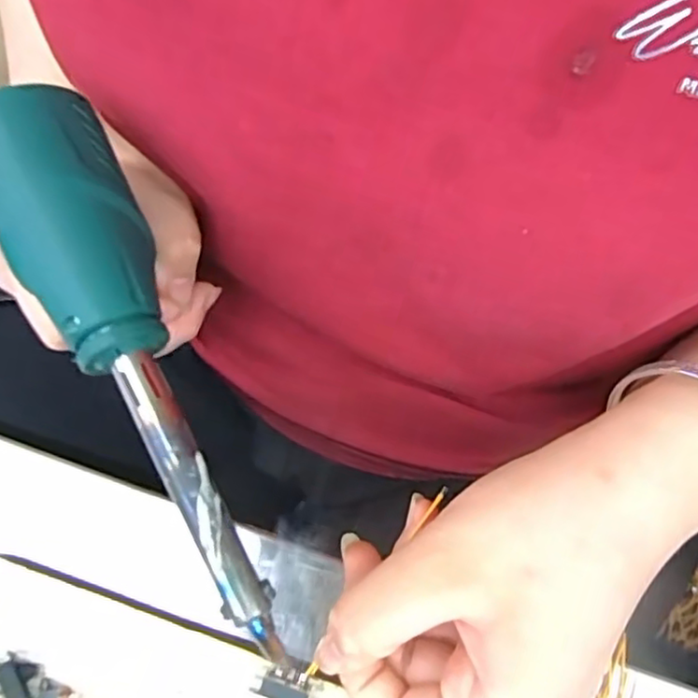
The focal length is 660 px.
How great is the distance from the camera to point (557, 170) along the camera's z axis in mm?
177

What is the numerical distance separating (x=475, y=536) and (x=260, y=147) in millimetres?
137

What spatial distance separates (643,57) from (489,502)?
122mm

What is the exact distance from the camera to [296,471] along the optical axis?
37.7cm

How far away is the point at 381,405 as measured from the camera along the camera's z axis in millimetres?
311

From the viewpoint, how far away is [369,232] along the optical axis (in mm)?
222

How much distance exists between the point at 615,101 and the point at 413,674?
0.180m

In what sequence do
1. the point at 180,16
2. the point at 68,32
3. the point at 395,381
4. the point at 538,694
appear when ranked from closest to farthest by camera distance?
the point at 538,694, the point at 180,16, the point at 68,32, the point at 395,381

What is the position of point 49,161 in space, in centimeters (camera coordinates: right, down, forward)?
(-8.7, -5.4, 20.3)

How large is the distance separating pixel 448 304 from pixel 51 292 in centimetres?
12.4

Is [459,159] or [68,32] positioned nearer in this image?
[459,159]

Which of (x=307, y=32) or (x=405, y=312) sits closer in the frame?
(x=307, y=32)

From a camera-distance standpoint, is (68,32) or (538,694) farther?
(68,32)

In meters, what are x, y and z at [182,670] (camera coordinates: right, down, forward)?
(-0.056, 0.110, 0.222)

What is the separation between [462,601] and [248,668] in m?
0.086

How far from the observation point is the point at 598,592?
0.581ft

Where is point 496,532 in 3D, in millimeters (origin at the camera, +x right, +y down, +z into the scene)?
(43, 53, 185)

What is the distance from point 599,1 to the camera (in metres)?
0.151

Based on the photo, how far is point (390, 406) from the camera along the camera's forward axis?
310 mm

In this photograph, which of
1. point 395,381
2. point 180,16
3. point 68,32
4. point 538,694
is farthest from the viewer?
point 395,381

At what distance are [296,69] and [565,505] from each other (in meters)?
0.143

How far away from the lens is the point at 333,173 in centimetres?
21.1

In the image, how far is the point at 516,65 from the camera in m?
0.165
